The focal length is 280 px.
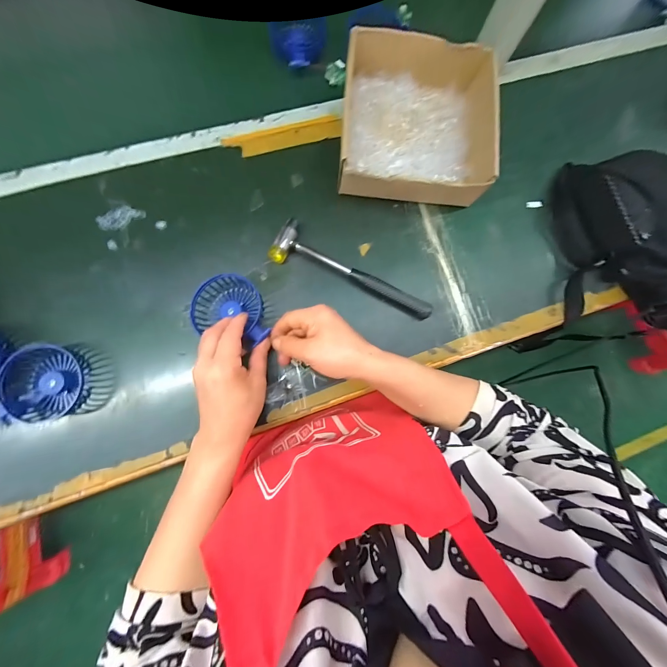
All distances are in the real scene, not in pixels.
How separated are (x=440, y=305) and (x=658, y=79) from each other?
1.734 ft

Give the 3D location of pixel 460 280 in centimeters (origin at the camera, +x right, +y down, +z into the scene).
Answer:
(18.8, -7.8, 41.7)

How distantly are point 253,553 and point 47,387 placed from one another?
32.5cm

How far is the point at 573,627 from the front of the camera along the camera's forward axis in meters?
0.152

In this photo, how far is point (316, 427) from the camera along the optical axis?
38.2 cm

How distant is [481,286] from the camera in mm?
416

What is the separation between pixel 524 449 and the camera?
285 millimetres

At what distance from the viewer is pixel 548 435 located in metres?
0.284

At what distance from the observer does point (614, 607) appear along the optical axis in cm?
15.5

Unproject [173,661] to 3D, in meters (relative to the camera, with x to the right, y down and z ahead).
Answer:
(-0.123, 0.254, 0.218)

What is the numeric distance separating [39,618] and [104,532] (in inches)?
11.72

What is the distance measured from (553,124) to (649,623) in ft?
1.973

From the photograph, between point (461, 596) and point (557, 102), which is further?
point (557, 102)

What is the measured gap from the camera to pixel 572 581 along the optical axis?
0.171 metres

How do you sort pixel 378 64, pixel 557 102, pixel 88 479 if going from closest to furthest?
pixel 88 479
pixel 378 64
pixel 557 102

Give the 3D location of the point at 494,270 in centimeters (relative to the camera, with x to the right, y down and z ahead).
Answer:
(24.2, -9.5, 42.6)

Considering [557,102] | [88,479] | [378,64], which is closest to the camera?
[88,479]

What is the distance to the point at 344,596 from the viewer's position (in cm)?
20.5

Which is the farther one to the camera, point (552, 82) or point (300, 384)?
point (552, 82)

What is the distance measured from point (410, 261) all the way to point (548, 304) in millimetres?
218

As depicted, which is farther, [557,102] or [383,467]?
[557,102]

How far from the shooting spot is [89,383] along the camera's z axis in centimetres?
35.6

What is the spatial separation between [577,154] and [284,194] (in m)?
0.455
